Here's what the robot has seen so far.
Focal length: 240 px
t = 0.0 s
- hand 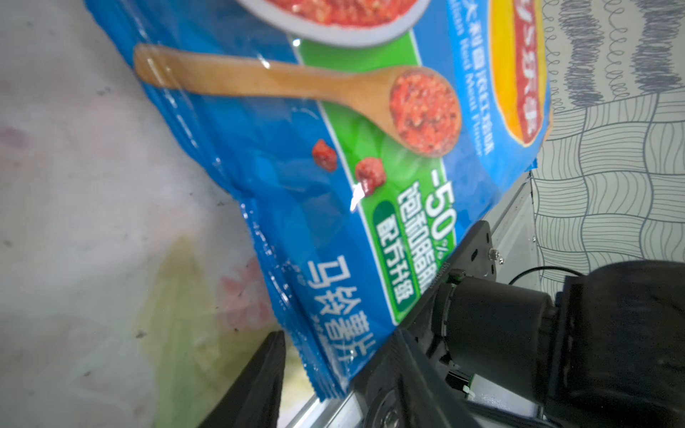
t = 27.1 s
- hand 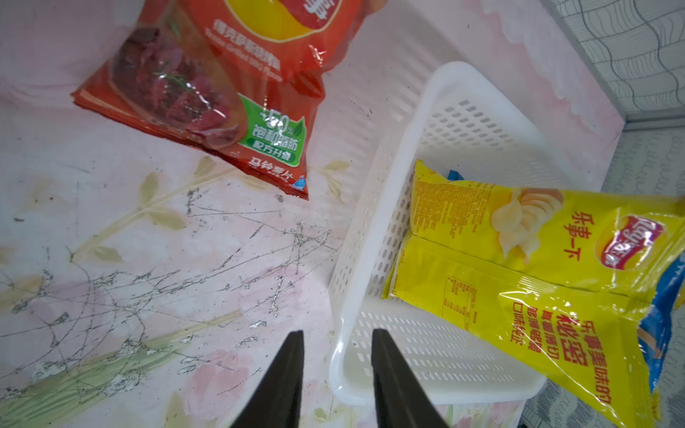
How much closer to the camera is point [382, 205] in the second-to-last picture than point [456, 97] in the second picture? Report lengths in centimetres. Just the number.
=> 13
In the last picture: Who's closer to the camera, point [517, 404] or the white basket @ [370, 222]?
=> white basket @ [370, 222]
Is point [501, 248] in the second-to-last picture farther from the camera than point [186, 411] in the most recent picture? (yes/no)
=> yes
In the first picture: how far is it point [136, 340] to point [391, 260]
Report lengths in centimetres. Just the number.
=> 9
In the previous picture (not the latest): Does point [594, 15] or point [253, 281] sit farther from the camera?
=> point [594, 15]
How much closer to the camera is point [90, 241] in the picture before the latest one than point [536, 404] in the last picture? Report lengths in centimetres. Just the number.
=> 52
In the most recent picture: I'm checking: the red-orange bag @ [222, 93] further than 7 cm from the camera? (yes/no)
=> yes
